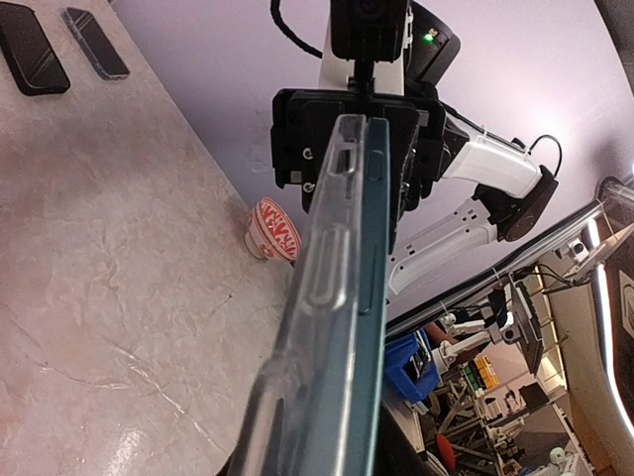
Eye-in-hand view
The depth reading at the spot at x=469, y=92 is 61.0 centimeters.
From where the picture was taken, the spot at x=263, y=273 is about 54.7 centimeters away.
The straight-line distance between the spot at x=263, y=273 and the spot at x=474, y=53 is 57.7 centimeters.
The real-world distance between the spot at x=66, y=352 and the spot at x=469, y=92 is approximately 73.2 centimeters.
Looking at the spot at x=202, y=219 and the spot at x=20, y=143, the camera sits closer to the spot at x=20, y=143.
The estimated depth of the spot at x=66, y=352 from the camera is 19.2 centimeters.
